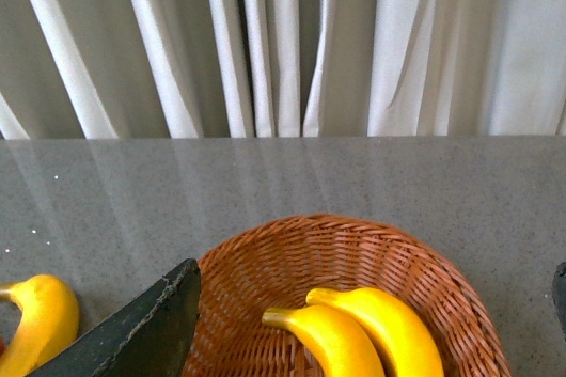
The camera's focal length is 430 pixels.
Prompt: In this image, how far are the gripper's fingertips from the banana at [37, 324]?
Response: Estimated at 33.8 cm.

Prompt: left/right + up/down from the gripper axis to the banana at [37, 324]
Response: Move 24.0 cm to the left and 18.8 cm down.

